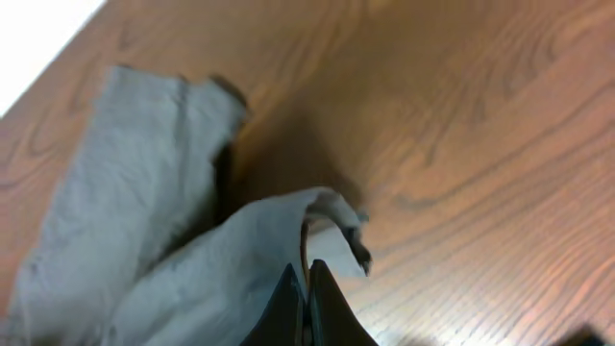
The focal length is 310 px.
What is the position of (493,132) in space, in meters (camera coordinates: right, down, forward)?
(0.197, -0.041, 0.322)

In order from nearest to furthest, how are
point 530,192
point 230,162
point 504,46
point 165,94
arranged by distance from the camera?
point 530,192 < point 504,46 < point 230,162 < point 165,94

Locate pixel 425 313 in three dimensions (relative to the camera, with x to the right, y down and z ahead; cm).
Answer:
(12.5, 14.8, 32.3)

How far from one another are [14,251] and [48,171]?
138 millimetres

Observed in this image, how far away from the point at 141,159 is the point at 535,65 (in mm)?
488

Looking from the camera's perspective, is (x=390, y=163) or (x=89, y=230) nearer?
(x=390, y=163)

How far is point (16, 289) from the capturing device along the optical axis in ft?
1.55

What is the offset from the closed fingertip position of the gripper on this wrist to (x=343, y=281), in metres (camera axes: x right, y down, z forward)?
(0.044, 0.088, 0.254)

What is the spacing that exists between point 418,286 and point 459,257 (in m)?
0.05

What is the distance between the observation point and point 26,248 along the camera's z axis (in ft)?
1.59

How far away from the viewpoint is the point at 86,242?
447 millimetres

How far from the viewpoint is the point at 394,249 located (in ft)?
1.11

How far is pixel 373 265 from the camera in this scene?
0.34 metres

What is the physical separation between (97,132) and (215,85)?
205 millimetres

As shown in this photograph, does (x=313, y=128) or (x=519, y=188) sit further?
(x=313, y=128)

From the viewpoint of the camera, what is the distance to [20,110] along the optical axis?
520 mm

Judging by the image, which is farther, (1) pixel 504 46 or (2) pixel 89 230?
(2) pixel 89 230

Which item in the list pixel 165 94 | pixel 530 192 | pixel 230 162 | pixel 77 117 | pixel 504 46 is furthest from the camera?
pixel 77 117

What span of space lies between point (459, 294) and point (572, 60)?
10.29 inches

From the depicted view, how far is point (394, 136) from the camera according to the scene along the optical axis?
0.35 meters

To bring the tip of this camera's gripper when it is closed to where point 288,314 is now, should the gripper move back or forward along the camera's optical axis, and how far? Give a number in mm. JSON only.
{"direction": "back", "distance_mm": 32}

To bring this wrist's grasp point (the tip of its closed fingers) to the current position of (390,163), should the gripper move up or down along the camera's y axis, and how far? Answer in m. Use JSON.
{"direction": "up", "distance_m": 0.043}

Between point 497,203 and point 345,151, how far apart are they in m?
0.17

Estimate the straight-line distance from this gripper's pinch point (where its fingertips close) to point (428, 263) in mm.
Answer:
273

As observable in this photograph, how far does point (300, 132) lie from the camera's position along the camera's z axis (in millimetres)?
382

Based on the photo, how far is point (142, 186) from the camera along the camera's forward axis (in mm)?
429

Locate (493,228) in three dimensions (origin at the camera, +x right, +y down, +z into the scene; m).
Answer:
(0.191, 0.057, 0.313)
